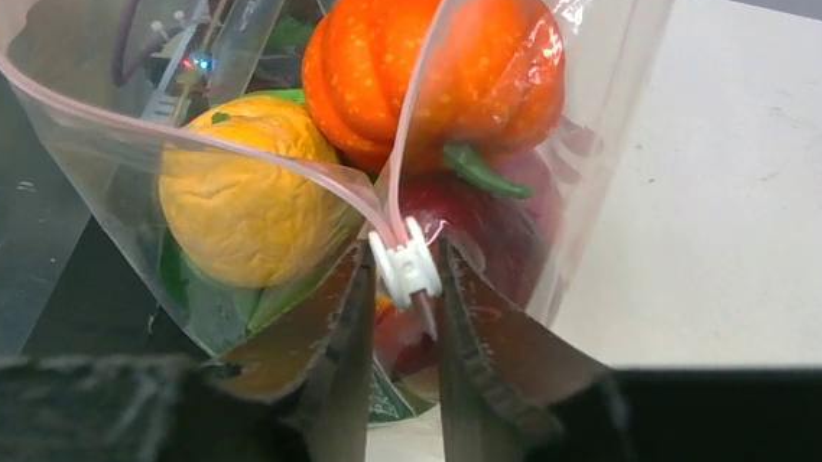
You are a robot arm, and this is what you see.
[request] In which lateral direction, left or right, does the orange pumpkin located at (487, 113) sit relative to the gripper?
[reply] In this image, the orange pumpkin located at (487, 113) sits on the gripper's right.
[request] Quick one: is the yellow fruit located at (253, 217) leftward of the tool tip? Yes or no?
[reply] Yes.
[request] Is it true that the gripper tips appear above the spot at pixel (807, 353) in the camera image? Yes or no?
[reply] Yes.
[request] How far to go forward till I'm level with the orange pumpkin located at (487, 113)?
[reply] Ignoring sideways offset, the orange pumpkin located at (487, 113) is ahead of the fingertips along the tool axis by 4.5 centimetres.
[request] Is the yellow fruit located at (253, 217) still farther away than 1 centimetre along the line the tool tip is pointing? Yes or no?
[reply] Yes.
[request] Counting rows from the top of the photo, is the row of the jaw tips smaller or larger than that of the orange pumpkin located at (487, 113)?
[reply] The row number is larger for the jaw tips.
